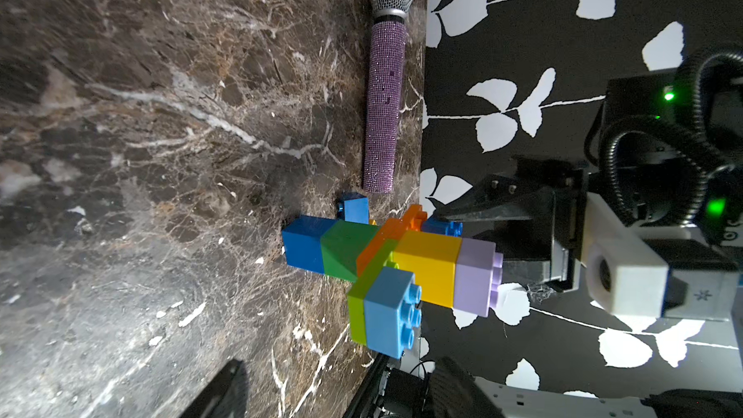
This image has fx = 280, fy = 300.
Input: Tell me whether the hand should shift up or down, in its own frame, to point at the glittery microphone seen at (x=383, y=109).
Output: Up.
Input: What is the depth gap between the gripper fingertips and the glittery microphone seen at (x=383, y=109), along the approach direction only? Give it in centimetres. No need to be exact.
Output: 28 centimetres.
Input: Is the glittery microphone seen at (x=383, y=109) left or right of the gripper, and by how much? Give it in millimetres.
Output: Right: 56 millimetres.
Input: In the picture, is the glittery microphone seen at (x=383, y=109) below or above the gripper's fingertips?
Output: Above.
